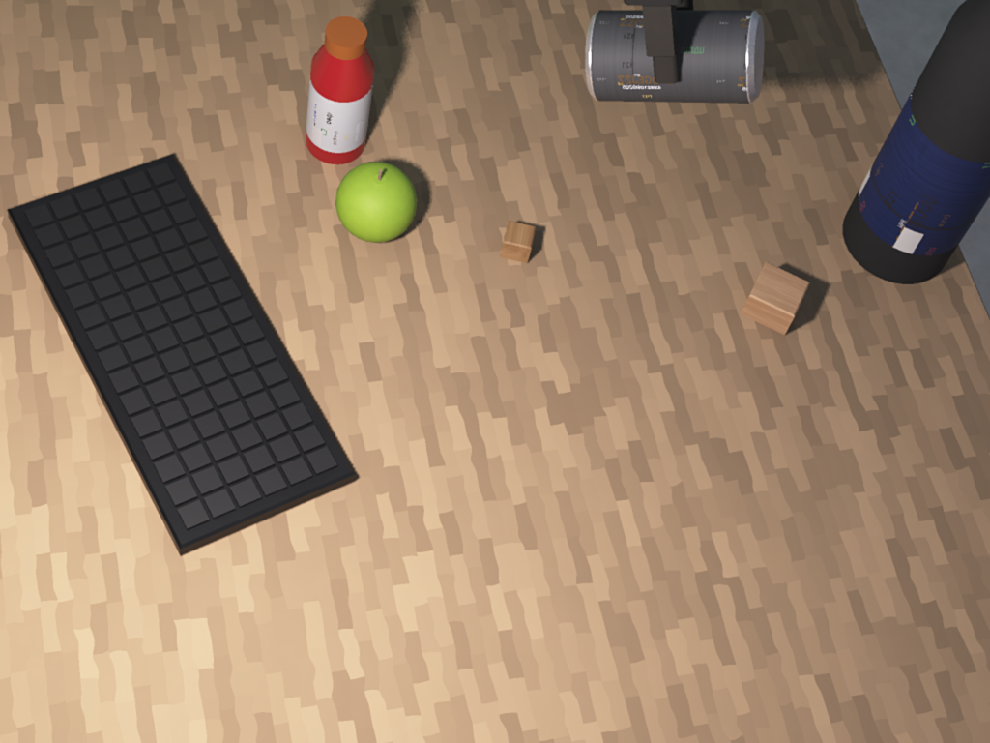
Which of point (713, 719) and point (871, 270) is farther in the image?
point (871, 270)

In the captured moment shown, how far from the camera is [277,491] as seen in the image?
1145 mm

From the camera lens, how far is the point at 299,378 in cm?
119.3

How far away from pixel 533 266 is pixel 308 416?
0.736 feet

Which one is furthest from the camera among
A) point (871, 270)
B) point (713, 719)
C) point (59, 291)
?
point (871, 270)

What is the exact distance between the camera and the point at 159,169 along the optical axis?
1264 millimetres

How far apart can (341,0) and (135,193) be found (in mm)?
267

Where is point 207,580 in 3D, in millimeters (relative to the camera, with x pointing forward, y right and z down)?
(1120, -190, 138)

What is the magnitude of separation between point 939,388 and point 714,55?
310 millimetres

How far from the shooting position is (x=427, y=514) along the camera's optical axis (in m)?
1.168

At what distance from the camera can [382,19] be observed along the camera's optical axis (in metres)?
1.395

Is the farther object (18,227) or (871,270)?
(871,270)

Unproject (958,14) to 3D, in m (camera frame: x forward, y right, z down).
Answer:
(1.156, 0.316, -0.244)

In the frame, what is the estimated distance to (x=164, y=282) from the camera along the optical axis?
121.4 cm

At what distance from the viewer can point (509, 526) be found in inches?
46.16

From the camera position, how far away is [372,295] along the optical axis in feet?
4.115

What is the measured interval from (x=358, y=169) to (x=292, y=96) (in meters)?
0.129

